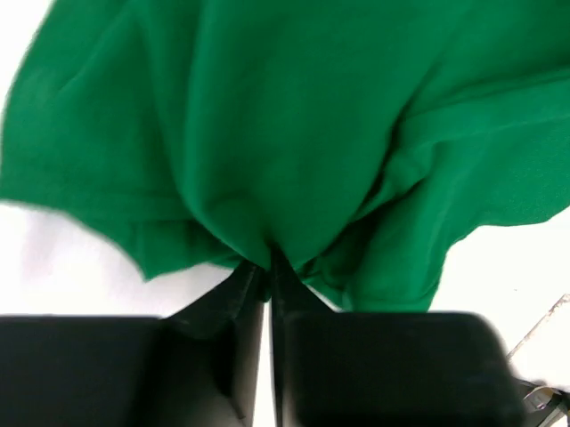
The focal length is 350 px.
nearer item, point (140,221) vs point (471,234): point (140,221)
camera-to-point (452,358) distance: 3.2 centimeters
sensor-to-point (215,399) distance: 6.7 centimeters
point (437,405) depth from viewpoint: 3.0 centimeters
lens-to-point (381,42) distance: 9.5 centimeters
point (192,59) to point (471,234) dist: 16.3 centimeters
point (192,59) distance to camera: 10.0 centimeters
